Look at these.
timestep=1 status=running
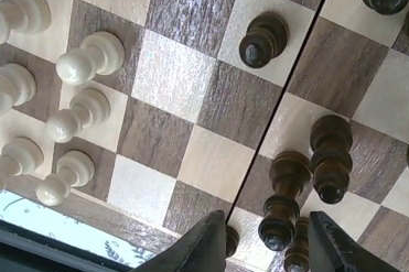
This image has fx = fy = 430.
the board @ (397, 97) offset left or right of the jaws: right by 0.050 m
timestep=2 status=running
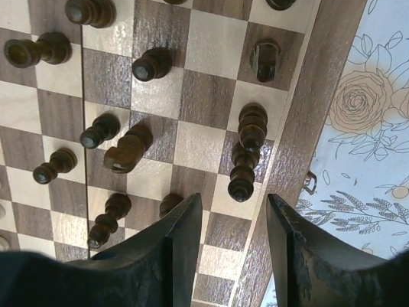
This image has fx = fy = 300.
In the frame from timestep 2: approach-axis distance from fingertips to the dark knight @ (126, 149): 0.029 m
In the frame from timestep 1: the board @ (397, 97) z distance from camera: 0.161 m
